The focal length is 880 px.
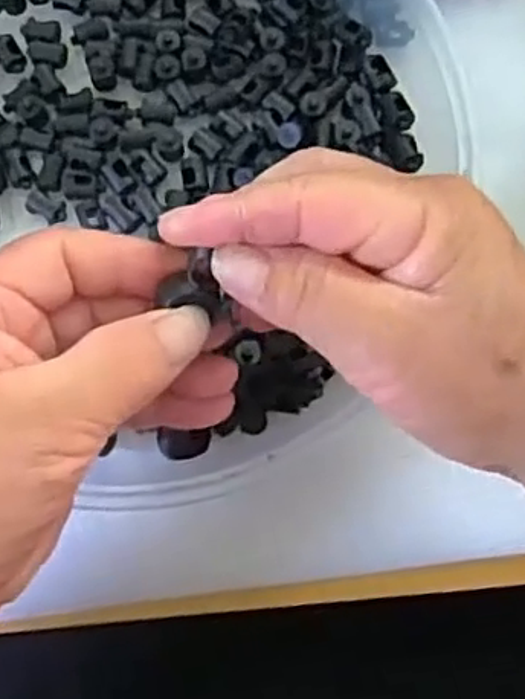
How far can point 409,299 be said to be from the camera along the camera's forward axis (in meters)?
0.217

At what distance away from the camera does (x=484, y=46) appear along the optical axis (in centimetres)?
34.2

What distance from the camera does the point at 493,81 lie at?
0.340 metres

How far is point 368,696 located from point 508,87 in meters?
0.261

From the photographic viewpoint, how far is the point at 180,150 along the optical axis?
0.324m

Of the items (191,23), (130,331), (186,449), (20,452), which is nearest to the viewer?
(20,452)

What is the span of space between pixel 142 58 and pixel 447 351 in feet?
0.601

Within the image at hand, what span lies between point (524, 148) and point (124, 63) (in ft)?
0.514

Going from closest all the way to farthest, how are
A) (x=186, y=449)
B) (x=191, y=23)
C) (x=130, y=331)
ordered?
(x=130, y=331), (x=186, y=449), (x=191, y=23)

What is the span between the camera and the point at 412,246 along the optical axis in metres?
0.218

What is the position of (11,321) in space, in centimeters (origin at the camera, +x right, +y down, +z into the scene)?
(-6.5, -0.7, 22.5)

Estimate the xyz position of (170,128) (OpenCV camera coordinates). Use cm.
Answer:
(-3.5, -8.3, 32.4)

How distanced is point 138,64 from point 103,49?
0.053ft

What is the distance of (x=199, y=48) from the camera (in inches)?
12.90

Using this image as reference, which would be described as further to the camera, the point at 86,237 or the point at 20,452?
the point at 86,237

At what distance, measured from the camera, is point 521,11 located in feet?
1.130

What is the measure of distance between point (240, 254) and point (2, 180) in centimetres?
13.3

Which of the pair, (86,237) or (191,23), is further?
(191,23)

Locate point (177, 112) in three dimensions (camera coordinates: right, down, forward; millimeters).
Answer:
(-32, -90, 325)

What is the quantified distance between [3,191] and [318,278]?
0.155 meters

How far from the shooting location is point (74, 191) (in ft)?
1.052

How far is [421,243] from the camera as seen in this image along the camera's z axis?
21.7 centimetres

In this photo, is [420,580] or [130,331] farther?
[420,580]
